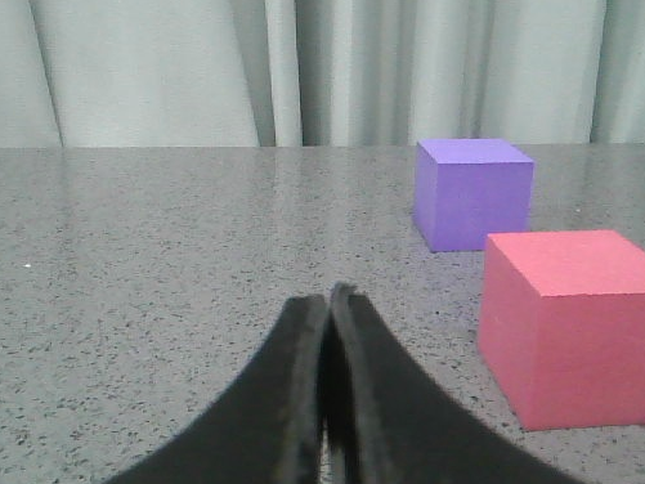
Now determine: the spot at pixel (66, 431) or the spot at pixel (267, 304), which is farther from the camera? The spot at pixel (267, 304).
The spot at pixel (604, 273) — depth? Approximately 24.7 cm.
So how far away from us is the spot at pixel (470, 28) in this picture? Approximately 63.8 cm.
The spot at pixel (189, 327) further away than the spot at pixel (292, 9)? Nope.
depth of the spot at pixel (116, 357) Approximately 29.8 cm.
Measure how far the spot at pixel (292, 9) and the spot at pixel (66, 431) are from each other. Approximately 46.6 cm.
